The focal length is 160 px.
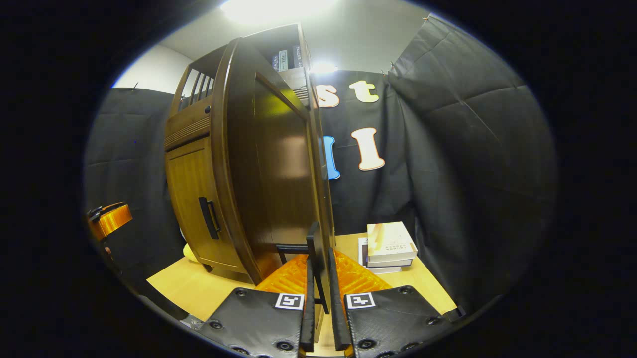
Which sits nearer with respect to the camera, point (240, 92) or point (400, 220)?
point (240, 92)

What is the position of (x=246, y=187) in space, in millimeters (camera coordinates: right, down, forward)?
(-55, 4, 111)

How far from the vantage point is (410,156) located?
35.53 inches

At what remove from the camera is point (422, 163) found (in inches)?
31.04

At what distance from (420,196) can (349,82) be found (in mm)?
1091

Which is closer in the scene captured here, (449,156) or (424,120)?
(449,156)

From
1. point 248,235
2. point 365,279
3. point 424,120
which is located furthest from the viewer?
point 424,120

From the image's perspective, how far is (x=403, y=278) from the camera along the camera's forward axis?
42.1cm

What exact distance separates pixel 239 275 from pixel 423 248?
0.990 metres

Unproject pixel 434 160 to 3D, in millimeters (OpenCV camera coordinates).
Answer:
(599, -130, 676)

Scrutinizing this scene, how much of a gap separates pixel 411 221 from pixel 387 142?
64.4 centimetres

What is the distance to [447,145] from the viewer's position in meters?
0.540

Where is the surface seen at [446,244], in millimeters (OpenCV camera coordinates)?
(650, 363, 572)

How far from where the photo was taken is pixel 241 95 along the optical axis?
0.317ft

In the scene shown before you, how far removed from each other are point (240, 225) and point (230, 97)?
0.103m

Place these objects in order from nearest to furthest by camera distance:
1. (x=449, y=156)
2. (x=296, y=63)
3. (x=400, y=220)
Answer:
(x=296, y=63)
(x=449, y=156)
(x=400, y=220)

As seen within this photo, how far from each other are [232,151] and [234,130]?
0.68 inches

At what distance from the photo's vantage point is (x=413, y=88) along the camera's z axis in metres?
0.663

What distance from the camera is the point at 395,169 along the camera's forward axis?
1.000 m

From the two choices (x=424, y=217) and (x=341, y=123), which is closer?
(x=424, y=217)

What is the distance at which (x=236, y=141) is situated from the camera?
9.9cm

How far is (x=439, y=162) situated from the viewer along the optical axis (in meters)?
0.633
